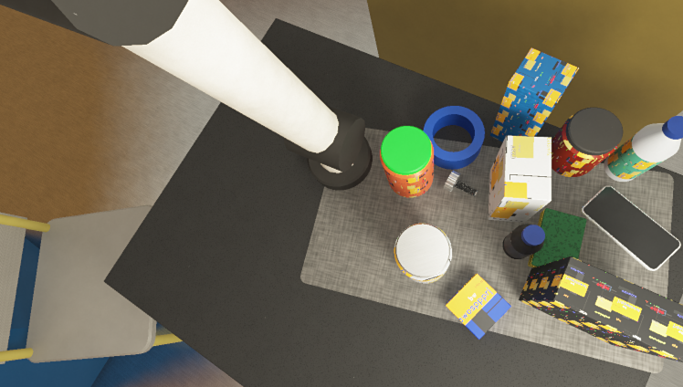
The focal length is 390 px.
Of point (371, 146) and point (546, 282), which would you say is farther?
point (371, 146)

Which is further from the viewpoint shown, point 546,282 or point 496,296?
point 496,296

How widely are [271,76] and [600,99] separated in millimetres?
1113

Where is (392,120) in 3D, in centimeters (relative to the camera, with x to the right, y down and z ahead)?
(10.4, -14.9, 79.0)

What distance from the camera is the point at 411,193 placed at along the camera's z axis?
27.58 inches

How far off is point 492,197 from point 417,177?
0.146 meters

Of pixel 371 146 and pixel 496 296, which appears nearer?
pixel 496 296

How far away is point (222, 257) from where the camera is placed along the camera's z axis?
2.601 ft

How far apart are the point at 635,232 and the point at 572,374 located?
25.8 centimetres

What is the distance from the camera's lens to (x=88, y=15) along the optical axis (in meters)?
0.206

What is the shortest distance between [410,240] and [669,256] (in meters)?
0.432

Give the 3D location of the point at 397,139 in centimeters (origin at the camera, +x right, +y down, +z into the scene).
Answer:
(9.0, -8.8, 61.8)

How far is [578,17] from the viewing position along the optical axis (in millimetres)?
906

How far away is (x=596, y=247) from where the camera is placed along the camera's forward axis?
2.116 feet

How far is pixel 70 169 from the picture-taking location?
6.368 ft

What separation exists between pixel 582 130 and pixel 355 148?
1.179ft

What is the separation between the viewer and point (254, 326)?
0.742 meters

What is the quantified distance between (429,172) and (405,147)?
0.070m

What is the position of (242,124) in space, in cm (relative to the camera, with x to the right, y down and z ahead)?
(-21.9, -15.3, 86.6)

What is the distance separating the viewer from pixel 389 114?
2.608 ft

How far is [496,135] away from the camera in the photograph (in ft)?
2.360
